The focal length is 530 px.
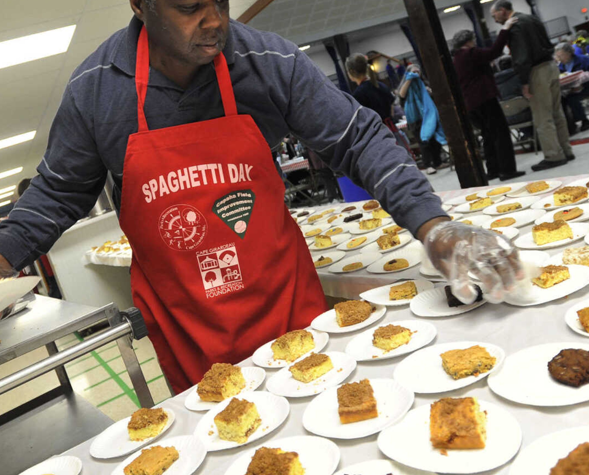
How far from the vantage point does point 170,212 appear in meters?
1.52

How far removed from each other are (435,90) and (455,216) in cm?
251

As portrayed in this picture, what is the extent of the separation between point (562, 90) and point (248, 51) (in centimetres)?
768

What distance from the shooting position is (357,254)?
2543 mm

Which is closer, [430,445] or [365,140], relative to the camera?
[430,445]

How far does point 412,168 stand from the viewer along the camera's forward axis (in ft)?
5.03

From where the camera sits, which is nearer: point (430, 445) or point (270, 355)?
point (430, 445)

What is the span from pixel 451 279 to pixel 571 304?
10.3 inches

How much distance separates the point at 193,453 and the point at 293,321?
2.31 ft

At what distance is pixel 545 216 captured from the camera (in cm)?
207

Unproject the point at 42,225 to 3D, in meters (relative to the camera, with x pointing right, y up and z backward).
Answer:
(-0.82, 0.04, -1.69)

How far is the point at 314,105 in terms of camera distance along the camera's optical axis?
1.63m

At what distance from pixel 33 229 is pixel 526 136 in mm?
9793

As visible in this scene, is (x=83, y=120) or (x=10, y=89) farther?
(x=10, y=89)

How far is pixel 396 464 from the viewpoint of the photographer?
2.89 feet

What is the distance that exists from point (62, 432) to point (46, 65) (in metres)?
5.07

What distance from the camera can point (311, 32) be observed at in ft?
52.9

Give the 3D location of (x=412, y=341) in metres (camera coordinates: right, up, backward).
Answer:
(0.28, -0.25, -1.31)

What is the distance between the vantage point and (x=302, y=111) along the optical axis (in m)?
1.65

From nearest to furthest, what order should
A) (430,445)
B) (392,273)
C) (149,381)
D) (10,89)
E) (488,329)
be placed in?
(430,445) → (488,329) → (392,273) → (149,381) → (10,89)

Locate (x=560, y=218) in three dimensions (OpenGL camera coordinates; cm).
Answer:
(94, 7, -194)

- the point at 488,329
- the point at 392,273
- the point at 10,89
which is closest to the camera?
the point at 488,329

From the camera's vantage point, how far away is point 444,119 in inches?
187
